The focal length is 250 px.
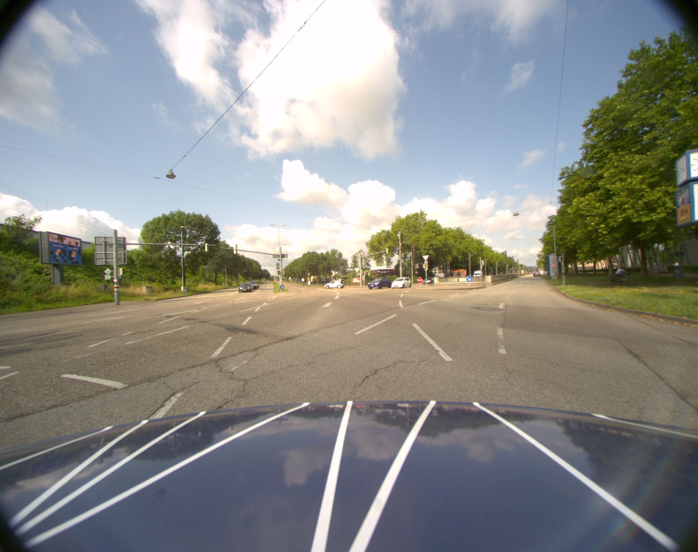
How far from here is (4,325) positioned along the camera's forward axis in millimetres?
12727

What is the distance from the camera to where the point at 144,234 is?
34.4 metres

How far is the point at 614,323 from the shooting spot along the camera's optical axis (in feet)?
27.2

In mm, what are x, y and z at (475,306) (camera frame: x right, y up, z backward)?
(6655, -1451, -13055)

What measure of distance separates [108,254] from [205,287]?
30203 mm

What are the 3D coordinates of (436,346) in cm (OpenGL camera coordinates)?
(197, -154, -558)

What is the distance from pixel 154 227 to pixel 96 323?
1220 inches

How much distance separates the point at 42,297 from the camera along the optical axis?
18.9m

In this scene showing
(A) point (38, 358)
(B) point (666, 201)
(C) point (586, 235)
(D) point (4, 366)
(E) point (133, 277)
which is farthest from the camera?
(E) point (133, 277)

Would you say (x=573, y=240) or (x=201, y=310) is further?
(x=573, y=240)

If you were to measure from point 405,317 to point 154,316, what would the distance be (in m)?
12.6

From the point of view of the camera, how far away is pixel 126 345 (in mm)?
6206

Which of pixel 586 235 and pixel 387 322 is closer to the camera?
pixel 387 322

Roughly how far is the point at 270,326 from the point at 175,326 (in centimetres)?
361

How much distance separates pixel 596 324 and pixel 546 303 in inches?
273

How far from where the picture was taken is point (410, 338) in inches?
246

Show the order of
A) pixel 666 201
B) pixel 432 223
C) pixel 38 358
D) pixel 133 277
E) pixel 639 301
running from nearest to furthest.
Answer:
1. pixel 38 358
2. pixel 639 301
3. pixel 666 201
4. pixel 133 277
5. pixel 432 223

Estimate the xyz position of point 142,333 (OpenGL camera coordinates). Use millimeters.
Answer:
(-6467, -1692, -7635)

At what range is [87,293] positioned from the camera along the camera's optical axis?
22.4 metres

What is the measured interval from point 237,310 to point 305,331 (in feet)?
23.0

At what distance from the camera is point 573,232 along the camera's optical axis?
130 feet

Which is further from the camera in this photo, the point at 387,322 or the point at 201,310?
the point at 201,310

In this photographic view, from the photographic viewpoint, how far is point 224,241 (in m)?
61.1
